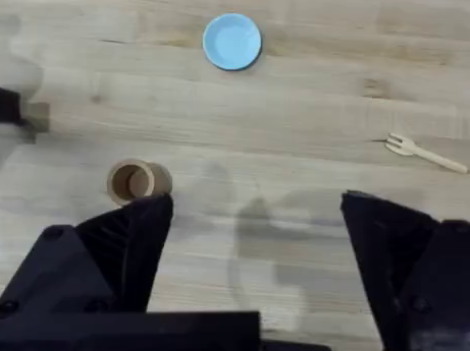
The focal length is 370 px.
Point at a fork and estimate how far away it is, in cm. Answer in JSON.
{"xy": [400, 144], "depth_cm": 50.0}
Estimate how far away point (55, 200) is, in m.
0.501
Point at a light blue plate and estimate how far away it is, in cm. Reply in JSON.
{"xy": [232, 35], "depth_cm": 51.1}
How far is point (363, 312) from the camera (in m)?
0.487
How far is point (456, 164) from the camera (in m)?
0.498
